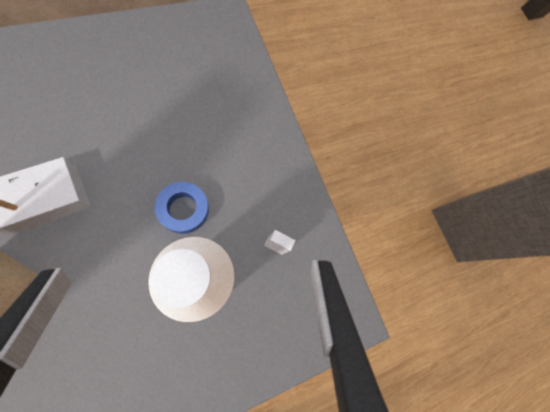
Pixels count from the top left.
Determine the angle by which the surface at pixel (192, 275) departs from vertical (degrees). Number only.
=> 90
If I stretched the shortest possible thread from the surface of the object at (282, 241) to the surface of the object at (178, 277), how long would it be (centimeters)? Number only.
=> 5
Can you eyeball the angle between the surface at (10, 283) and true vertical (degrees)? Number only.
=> 0
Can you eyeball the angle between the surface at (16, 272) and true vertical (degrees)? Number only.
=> 0
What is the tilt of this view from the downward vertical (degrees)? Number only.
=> 17
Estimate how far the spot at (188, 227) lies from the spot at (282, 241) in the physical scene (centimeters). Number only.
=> 11
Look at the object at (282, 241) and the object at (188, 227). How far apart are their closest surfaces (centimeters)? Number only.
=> 7
